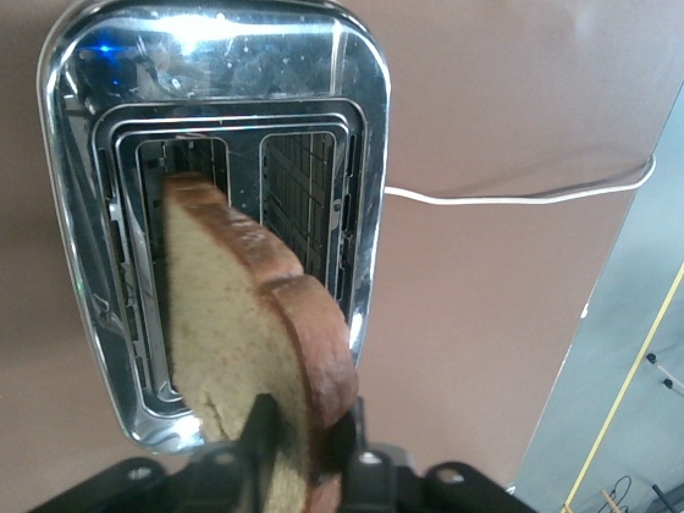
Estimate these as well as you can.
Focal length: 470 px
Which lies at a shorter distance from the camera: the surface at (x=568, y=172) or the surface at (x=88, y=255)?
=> The surface at (x=88, y=255), I think.
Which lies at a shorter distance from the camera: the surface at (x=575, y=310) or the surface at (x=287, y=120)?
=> The surface at (x=287, y=120), I think.
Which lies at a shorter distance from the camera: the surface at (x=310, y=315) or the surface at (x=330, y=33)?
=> The surface at (x=310, y=315), I think.
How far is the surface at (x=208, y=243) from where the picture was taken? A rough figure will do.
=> 177 millimetres from the camera.
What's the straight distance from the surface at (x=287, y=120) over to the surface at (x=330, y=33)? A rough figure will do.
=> I get 41 millimetres.
